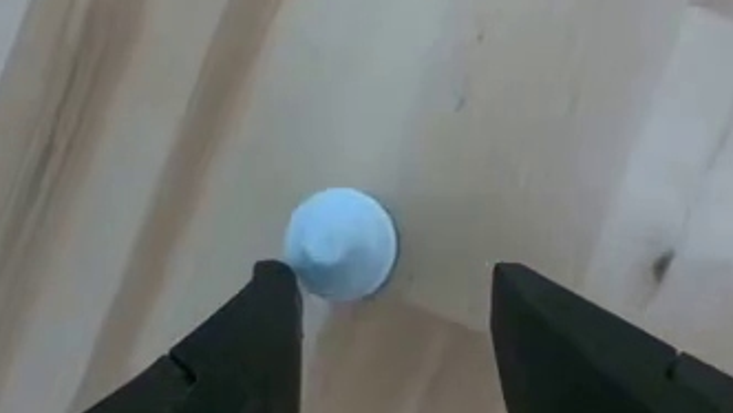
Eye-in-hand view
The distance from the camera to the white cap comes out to five inches.
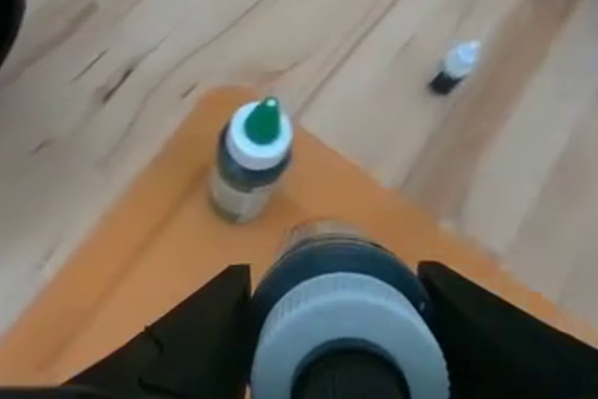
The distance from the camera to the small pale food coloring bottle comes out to three inches.
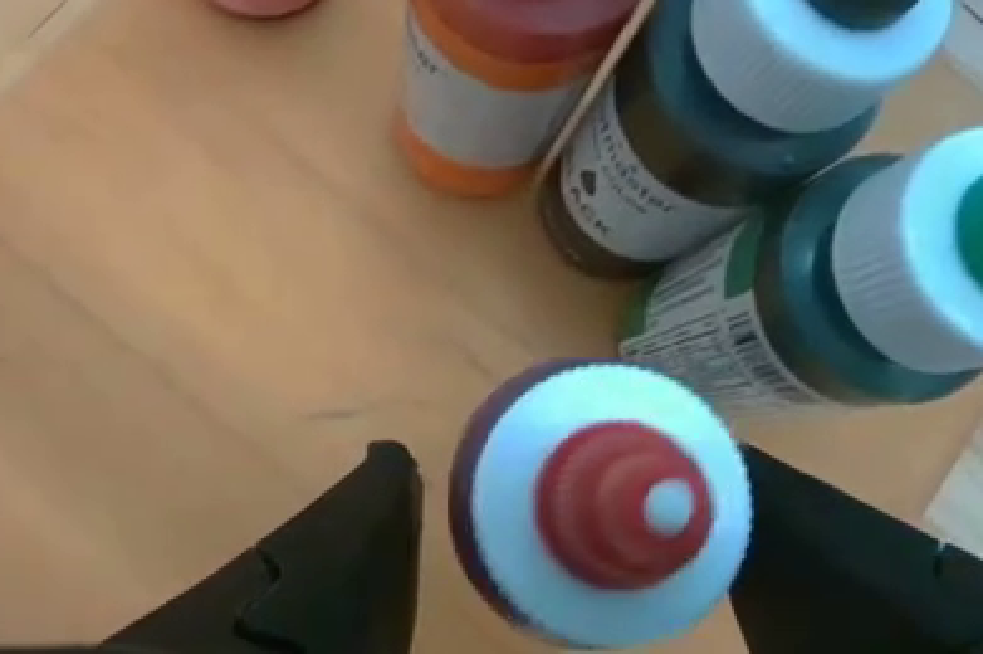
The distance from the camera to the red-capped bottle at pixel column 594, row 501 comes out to three inches.
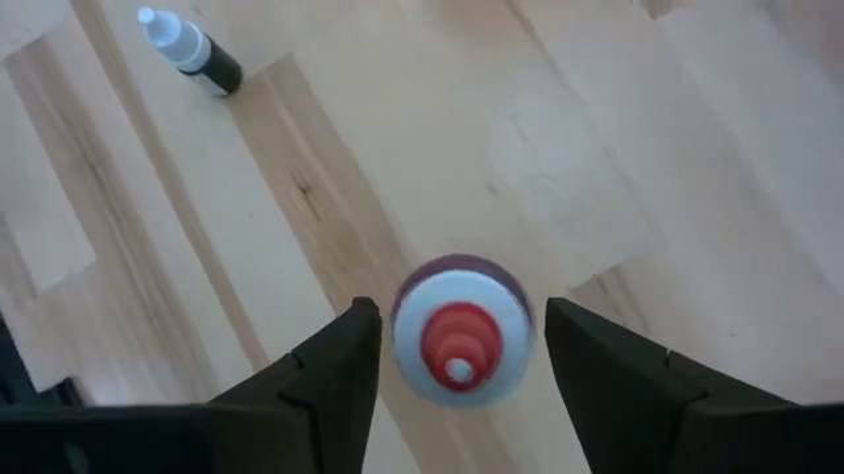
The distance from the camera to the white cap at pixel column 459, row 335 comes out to three inches.
